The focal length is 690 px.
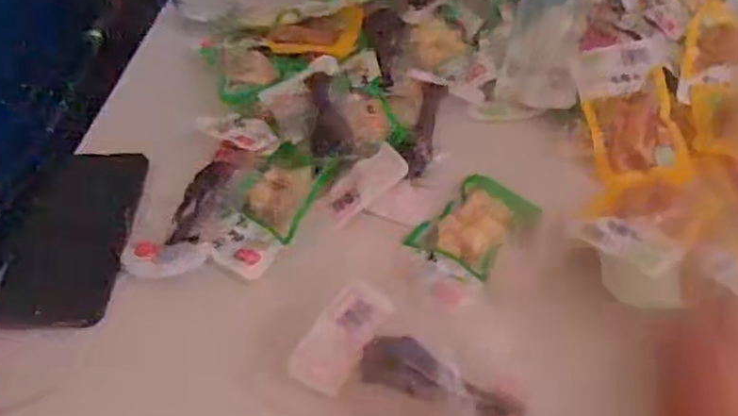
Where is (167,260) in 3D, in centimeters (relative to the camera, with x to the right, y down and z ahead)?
(-14.7, 3.9, 53.4)

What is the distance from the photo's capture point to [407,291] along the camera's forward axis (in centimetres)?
49.7

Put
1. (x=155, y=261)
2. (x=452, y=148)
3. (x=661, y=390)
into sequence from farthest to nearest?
(x=452, y=148), (x=155, y=261), (x=661, y=390)

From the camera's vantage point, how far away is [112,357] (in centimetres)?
49.5

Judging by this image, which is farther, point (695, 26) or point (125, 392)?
point (695, 26)

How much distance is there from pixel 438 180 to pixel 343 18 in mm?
229

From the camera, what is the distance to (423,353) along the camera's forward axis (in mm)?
450

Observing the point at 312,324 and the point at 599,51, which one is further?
the point at 599,51

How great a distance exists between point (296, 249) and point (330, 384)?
11.8cm

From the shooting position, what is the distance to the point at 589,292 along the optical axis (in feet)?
1.60

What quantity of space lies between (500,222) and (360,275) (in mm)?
119

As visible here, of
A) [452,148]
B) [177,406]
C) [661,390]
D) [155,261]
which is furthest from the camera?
[452,148]

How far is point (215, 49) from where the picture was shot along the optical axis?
0.69 meters

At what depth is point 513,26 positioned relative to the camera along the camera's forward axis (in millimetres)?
681

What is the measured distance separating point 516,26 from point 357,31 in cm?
16.2

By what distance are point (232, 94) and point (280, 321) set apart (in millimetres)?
264

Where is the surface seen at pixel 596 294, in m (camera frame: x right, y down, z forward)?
(0.166, 0.063, 0.487)

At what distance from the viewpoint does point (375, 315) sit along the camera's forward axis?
1.569ft

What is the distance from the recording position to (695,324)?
0.45 meters

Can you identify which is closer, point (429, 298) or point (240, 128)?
point (429, 298)

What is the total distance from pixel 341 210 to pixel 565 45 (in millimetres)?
276

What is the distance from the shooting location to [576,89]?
0.62 meters

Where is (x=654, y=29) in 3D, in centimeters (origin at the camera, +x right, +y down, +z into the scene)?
(28.2, -17.6, 64.8)
